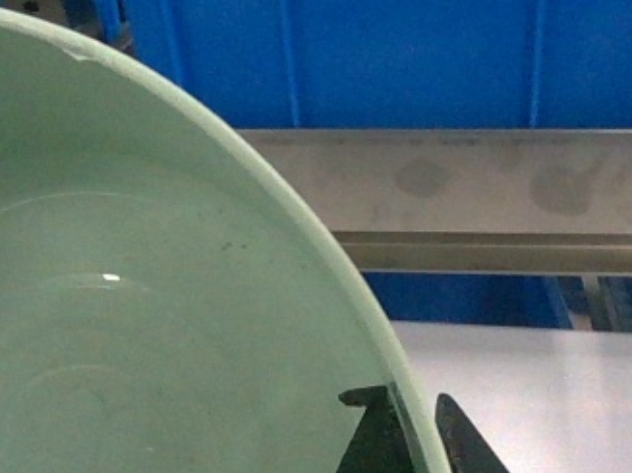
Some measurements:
### Work out which of the surface at 99,342 and the surface at 358,74 is closer to the camera.
the surface at 99,342

### Is the surface at 629,8 farther from the camera than the surface at 47,462, or is it the other way around?
the surface at 629,8

### Tell me the distance between the surface at 545,31 and the surface at 47,462. No need to be exact. Write numbers in words.
thirty-seven centimetres

